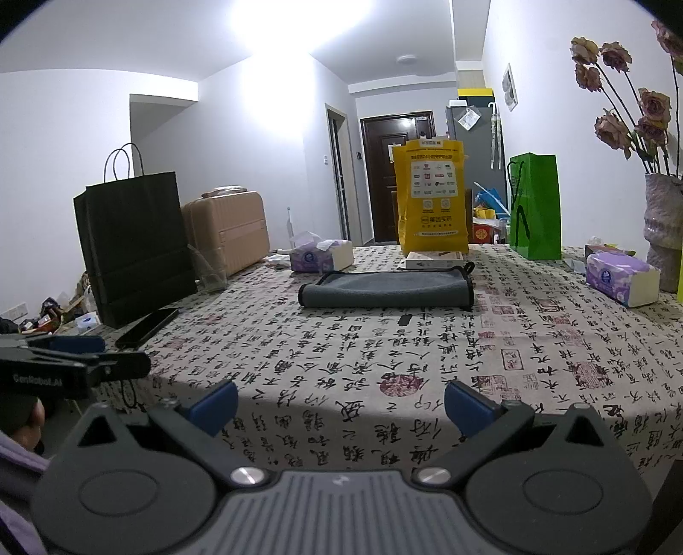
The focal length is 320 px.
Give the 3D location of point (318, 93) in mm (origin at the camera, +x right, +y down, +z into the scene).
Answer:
(-291, -2551, 3147)

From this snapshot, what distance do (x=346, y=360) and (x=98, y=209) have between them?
1.950 ft

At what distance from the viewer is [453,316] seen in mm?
443

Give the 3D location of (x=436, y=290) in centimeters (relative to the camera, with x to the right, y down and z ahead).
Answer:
(14.3, -2.7, 47.3)

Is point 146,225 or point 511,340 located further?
point 146,225

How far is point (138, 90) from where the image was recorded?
212.1 cm

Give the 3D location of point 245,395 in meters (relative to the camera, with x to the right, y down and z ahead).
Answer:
(-0.104, 0.094, 0.321)

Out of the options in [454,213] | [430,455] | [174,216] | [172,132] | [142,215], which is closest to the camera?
[430,455]

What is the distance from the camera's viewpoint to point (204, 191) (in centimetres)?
330.9

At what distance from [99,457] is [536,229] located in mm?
828

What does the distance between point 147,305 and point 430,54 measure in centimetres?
423.8

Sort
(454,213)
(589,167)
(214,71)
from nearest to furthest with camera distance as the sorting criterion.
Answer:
(454,213)
(589,167)
(214,71)

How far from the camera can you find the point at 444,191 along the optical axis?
0.717 metres

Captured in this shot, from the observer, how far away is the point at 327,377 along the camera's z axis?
1.113ft

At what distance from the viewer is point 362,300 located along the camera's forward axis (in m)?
0.509

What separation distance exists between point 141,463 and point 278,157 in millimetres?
3353

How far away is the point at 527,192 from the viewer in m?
0.649

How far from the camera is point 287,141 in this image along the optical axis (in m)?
2.866

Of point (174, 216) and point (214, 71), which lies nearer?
point (174, 216)

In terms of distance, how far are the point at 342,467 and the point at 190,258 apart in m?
0.643

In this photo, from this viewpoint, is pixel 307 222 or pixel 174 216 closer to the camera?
pixel 174 216

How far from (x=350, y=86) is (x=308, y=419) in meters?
5.181

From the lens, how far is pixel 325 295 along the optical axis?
52.5 cm
